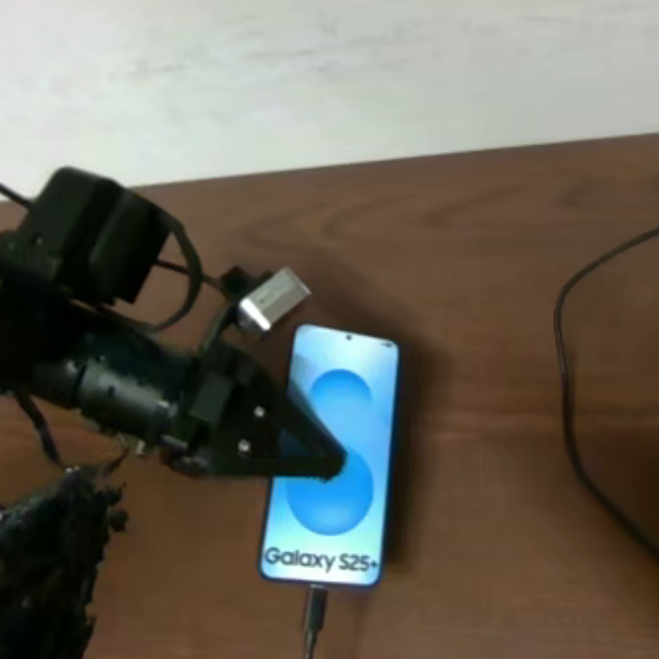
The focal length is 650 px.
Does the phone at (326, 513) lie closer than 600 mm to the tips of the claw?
yes
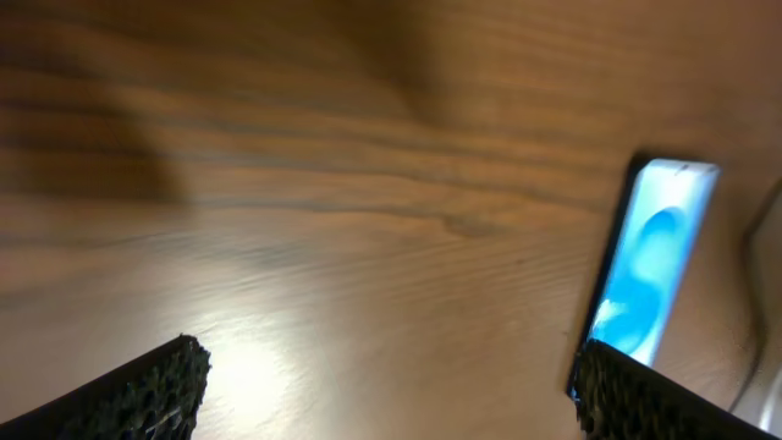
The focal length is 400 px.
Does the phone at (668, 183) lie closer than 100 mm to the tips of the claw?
no
